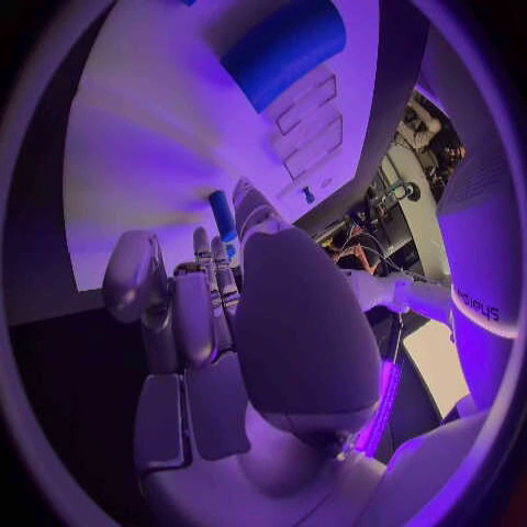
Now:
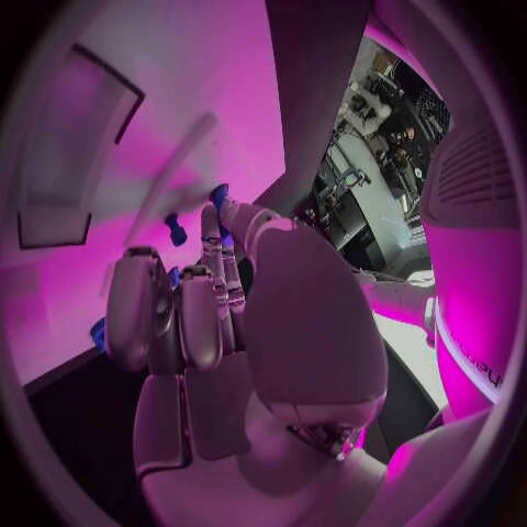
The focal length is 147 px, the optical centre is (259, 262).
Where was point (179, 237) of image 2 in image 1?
[310, 199]
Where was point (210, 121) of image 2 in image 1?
[337, 149]
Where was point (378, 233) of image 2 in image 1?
[422, 251]
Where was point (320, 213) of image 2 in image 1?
[370, 217]
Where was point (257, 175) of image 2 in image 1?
[341, 177]
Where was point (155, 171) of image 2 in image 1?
[313, 163]
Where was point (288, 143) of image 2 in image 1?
[359, 161]
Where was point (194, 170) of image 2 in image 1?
[324, 168]
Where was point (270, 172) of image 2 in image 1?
[346, 177]
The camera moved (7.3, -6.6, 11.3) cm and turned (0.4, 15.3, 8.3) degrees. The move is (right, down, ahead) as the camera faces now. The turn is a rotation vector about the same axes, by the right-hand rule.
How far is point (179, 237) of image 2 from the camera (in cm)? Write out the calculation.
Same point in image 1: (310, 199)
Lens distortion: too large to triangulate
Depth by eye: about 10.8 cm
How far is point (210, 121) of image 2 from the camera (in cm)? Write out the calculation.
Same point in image 1: (337, 149)
Lens distortion: too large to triangulate
Depth by eye: about 7.3 cm
